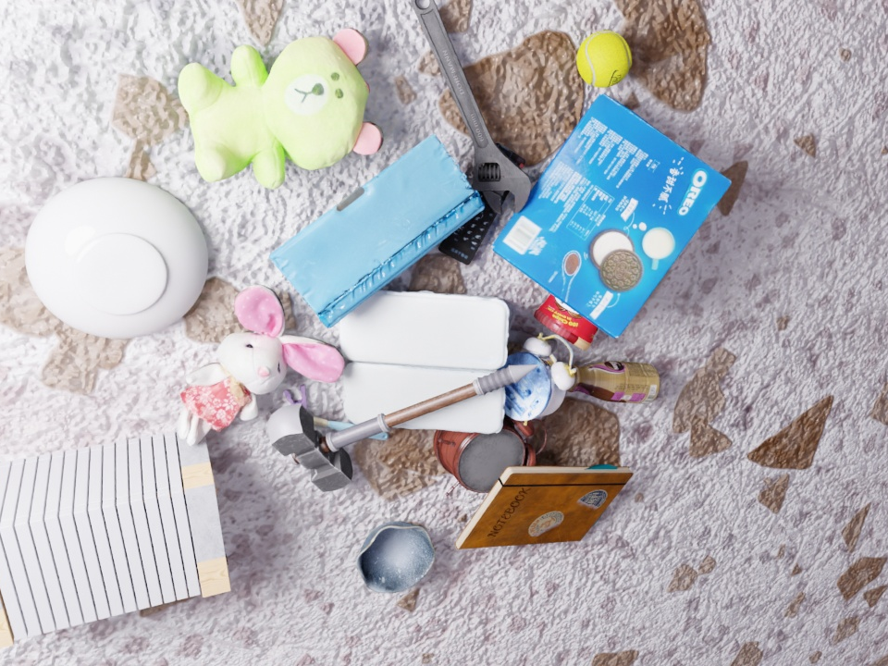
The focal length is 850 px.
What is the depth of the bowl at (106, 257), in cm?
88.6
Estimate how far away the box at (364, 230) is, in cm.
96.8
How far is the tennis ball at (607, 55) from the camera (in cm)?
102.1
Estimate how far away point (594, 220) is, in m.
1.022
